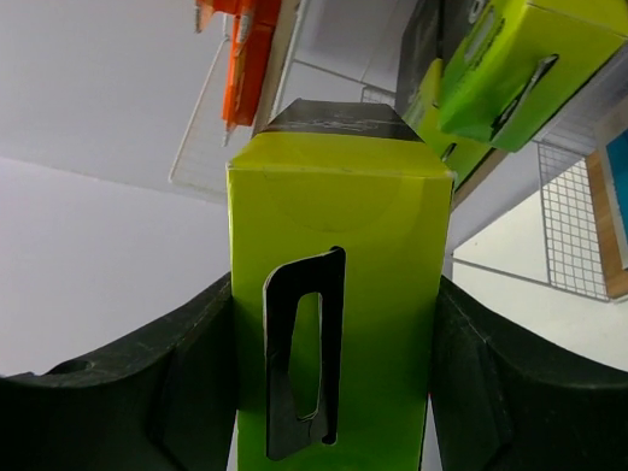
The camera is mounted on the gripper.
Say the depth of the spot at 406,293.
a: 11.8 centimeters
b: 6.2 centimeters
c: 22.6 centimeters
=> a
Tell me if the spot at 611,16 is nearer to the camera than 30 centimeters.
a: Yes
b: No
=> a
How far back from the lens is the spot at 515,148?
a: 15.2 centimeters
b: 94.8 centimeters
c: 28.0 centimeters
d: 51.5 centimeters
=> c
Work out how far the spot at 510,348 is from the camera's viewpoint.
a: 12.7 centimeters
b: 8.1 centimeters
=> b
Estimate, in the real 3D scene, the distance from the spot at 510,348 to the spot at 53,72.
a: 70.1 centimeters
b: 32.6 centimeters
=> a
